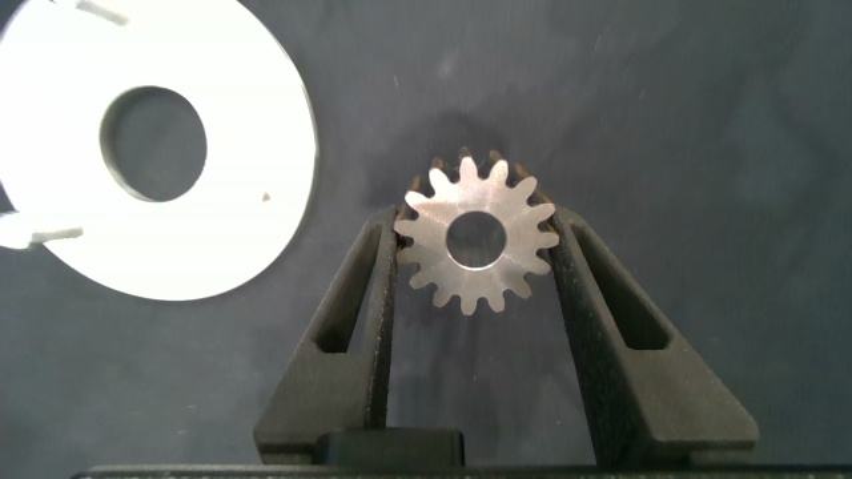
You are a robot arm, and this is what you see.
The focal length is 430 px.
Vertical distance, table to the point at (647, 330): 109 mm
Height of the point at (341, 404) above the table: 127 mm
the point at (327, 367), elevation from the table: 122 mm
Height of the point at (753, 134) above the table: 0 mm
